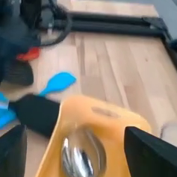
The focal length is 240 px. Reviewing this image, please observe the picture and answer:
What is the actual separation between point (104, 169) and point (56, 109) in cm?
14.0

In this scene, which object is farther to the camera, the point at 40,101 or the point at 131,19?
the point at 131,19

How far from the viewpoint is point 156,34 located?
0.70 m

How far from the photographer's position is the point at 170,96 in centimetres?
54.9

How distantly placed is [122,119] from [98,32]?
0.34 metres

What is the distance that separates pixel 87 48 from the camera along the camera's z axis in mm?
614

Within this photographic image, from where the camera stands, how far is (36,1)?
58.0cm

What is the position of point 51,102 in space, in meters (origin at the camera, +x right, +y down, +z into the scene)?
(-0.069, 0.025, 0.438)

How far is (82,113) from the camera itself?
15.97 inches

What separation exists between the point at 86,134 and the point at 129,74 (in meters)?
0.23

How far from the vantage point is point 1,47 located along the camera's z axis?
0.31 metres

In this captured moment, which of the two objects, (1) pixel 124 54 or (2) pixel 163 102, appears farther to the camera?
(1) pixel 124 54

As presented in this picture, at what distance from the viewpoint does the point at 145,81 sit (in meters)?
0.57

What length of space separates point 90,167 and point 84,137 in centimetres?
5.6

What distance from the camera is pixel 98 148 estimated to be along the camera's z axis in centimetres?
36.8

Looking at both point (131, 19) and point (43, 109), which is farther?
point (131, 19)

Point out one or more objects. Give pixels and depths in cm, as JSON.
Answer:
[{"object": "steel scoop", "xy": [79, 157], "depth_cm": 36.0}]

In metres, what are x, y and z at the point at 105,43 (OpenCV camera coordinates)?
(0.042, -0.118, 0.647)
